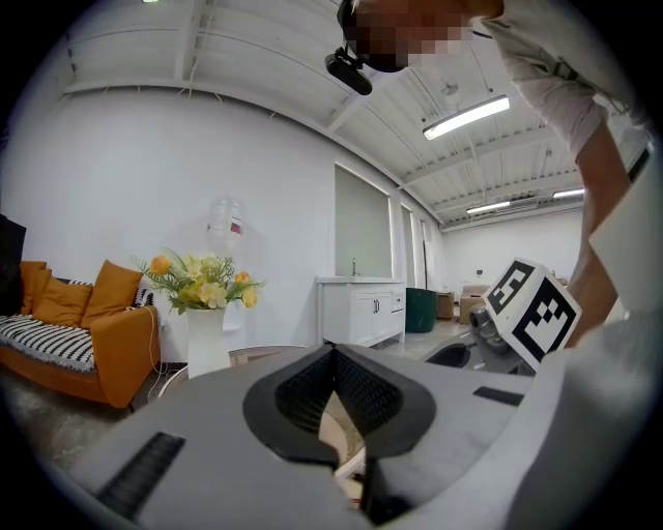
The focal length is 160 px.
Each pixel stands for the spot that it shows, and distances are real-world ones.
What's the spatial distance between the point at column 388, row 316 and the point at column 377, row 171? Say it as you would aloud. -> Two hundred seventy centimetres
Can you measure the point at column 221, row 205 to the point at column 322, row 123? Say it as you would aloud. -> One hundred seventy-eight centimetres
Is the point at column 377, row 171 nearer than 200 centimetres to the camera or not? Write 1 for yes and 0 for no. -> 0
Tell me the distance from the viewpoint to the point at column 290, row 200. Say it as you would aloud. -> One hundred fifty-five centimetres
